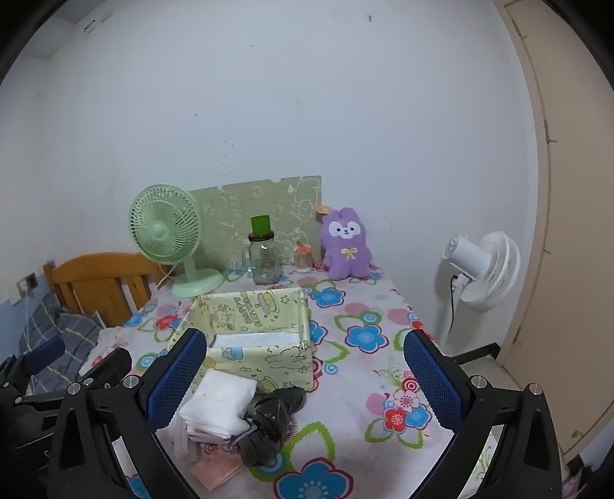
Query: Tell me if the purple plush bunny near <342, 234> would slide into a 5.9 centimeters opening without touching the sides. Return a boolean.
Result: False
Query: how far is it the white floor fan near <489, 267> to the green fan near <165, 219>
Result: Approx. 93.4 centimeters.
